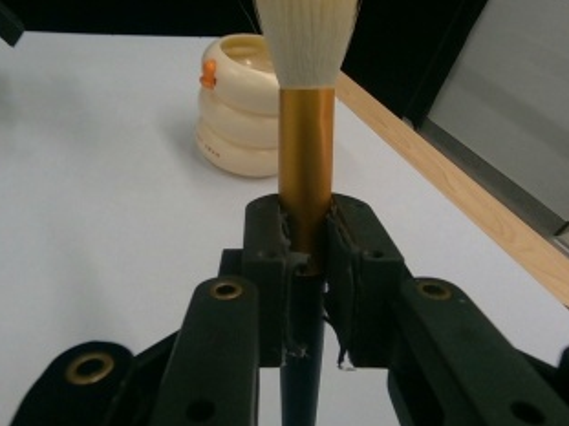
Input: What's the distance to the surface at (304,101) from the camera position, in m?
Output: Around 0.088 m.
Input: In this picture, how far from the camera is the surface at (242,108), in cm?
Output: Roughly 31.6 cm.
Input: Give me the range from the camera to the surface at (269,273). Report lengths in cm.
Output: That's 7.5 cm.
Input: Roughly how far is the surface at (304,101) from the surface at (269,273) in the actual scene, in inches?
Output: They're about 1.5 in apart.
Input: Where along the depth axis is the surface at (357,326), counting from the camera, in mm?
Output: I'd say 78 mm.
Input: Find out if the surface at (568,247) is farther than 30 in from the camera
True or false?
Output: true
